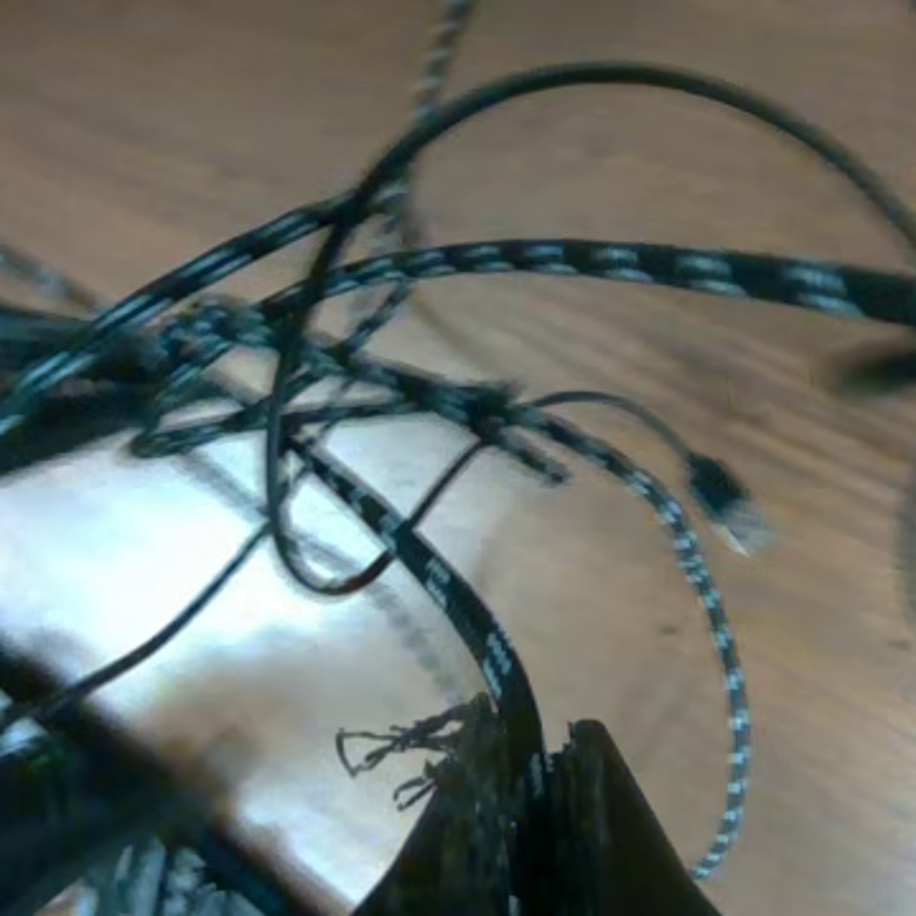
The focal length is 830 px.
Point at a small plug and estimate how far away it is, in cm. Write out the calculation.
Pixel: (723, 499)
Opposite edges: (690, 458), (764, 549)
Size in pixels = √((764 − 690)² + (549 − 458)²) = 117 px
Actual size ≈ 4.2 cm
Distance = focal length × actual size / size in pixels = 830 × 4.2 / 117 = 29.8 cm
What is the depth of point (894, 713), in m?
0.282
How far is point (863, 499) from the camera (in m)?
0.280
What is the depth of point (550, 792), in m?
0.079
